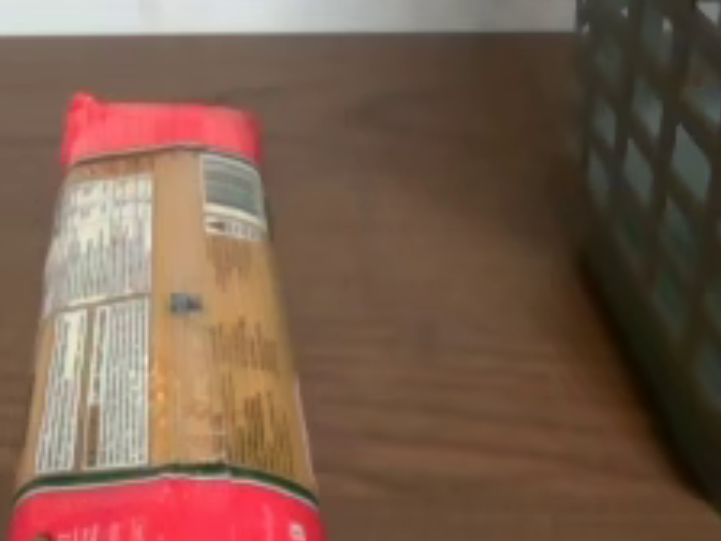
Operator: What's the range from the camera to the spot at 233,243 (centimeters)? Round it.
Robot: 38
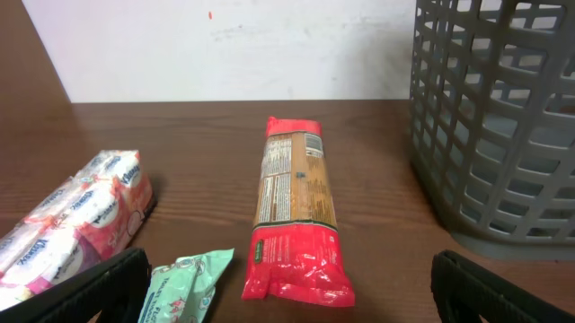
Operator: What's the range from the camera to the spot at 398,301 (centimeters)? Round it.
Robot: 25
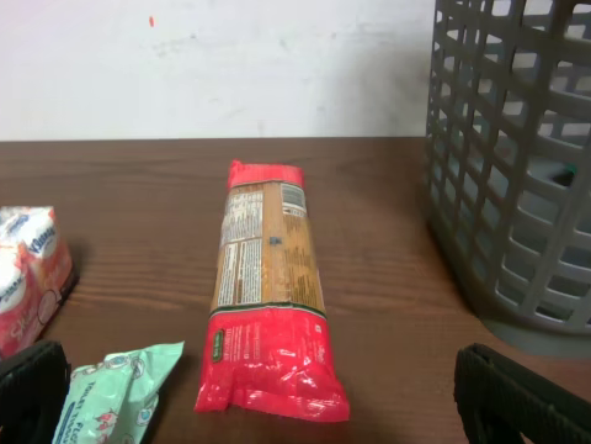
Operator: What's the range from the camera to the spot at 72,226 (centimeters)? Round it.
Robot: 42
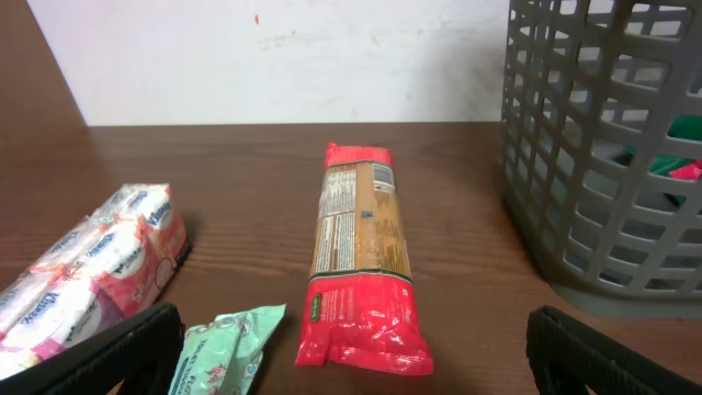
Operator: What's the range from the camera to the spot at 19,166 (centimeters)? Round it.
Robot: 53
